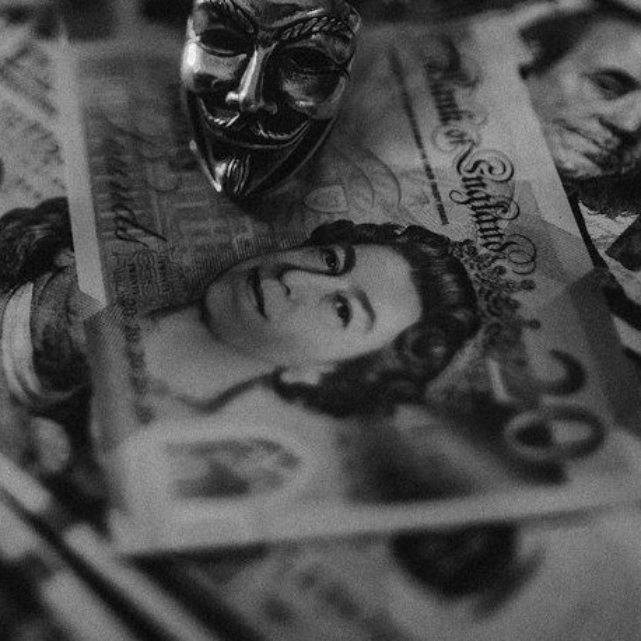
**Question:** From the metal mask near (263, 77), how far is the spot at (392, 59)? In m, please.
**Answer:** 0.038 m

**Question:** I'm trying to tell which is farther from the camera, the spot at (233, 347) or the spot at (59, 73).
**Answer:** The spot at (59, 73)

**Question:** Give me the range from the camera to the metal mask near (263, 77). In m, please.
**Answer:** 0.241 m

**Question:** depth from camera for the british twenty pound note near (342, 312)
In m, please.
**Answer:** 0.238 m

